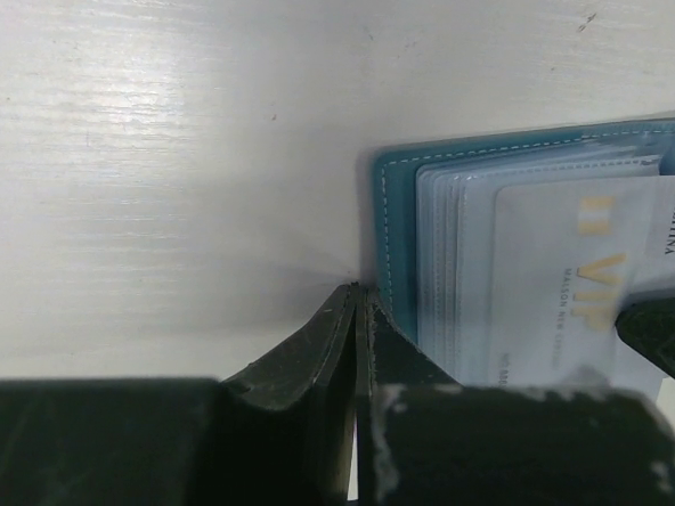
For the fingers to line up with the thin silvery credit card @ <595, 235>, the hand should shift 6.5 cm to the right.
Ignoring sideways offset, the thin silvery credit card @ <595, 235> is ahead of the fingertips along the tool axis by 0.6 cm.
